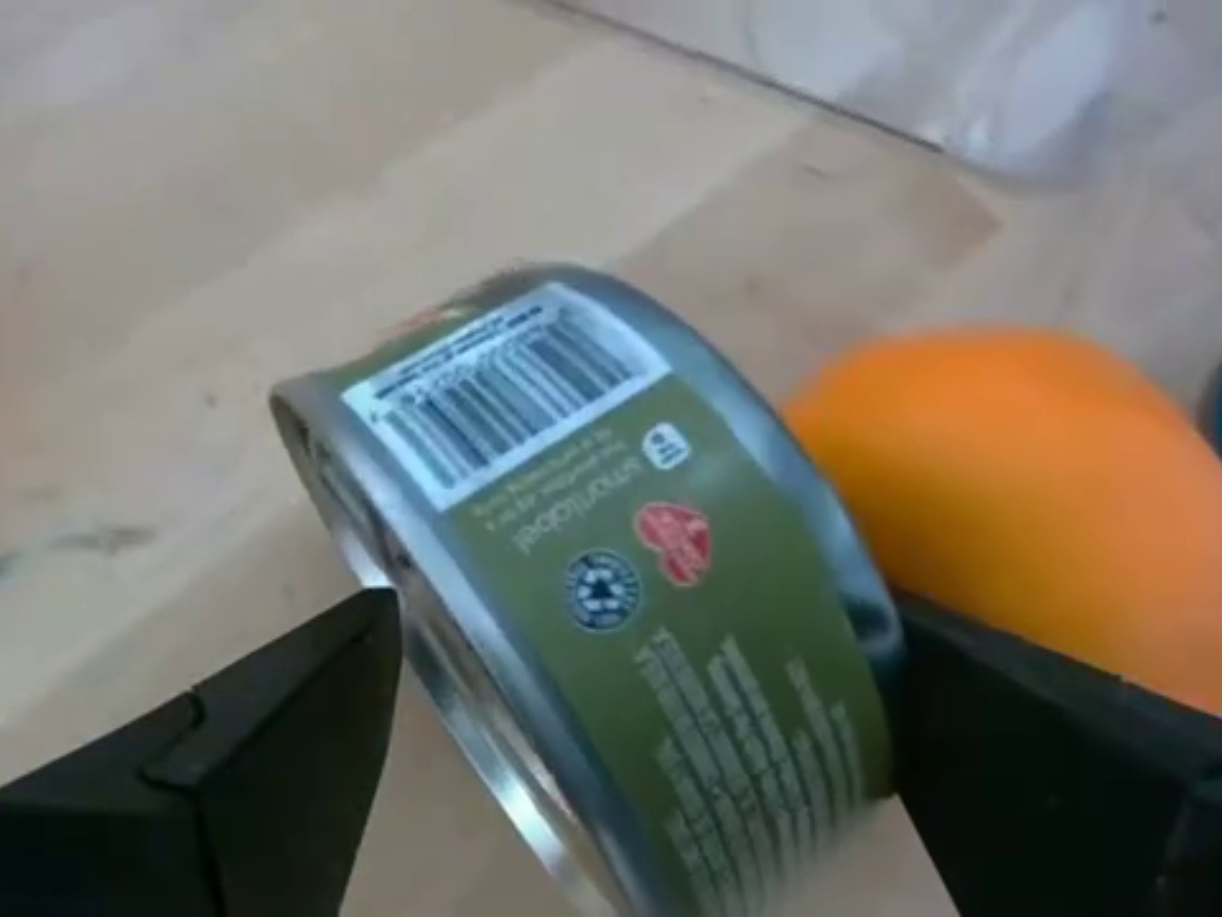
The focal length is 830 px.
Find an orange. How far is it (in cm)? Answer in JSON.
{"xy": [1045, 510], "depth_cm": 10.6}
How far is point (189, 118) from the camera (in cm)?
16.8
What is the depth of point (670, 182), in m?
0.184
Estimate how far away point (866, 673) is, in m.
0.081
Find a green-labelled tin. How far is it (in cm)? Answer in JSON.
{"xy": [586, 574], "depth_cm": 7.4}
